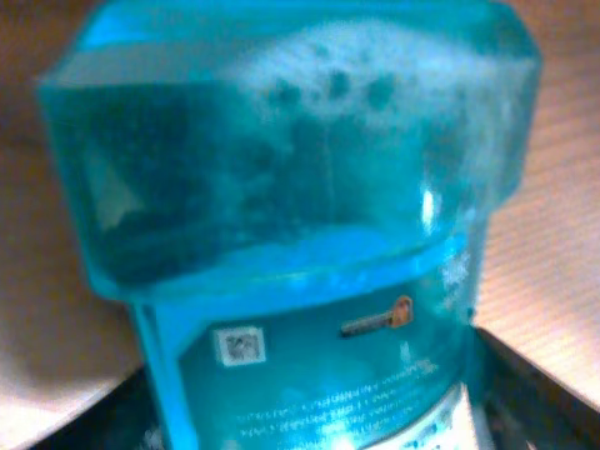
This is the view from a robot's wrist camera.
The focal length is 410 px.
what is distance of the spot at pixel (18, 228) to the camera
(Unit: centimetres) 7.8 centimetres
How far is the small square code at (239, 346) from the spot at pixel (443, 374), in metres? 0.041 metres
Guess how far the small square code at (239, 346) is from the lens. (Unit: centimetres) 6.5 centimetres
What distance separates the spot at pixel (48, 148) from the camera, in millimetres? 75 millimetres
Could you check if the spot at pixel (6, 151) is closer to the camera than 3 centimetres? no
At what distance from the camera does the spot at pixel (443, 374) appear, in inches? 3.1 inches
